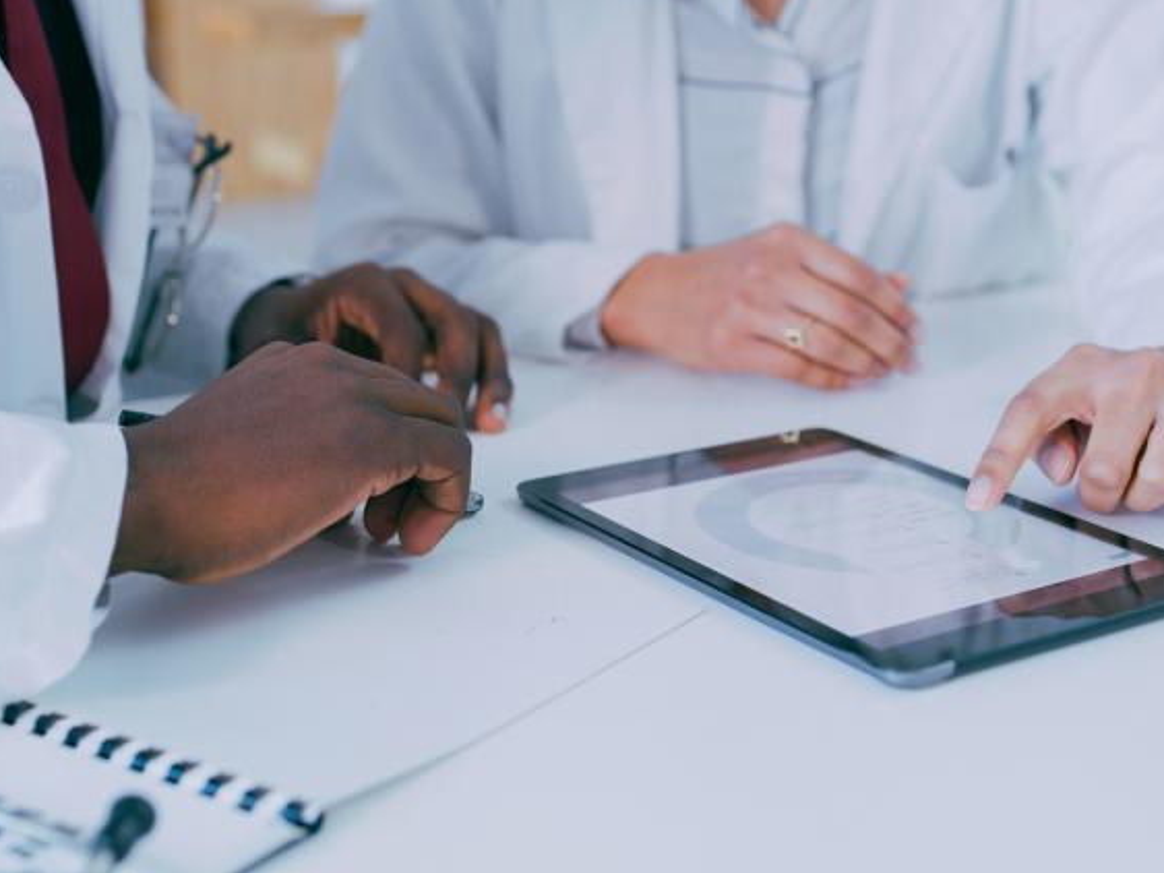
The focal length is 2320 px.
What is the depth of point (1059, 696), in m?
0.857
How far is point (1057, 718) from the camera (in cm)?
84.0
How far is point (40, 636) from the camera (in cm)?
83.9
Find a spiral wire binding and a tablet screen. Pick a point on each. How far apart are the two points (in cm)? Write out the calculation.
Spiral wire binding: at (162, 764), depth ≈ 78.1 cm
Tablet screen: at (861, 540), depth ≈ 97.9 cm
Gap across the image ≈ 27.1 cm
Depth gap = 97.9 - 78.1 = 19.8 cm
Distance = sqrt(gap across the image^2 + depth gap^2) = sqrt(27.1^2 + 19.8^2) = 33.6 cm
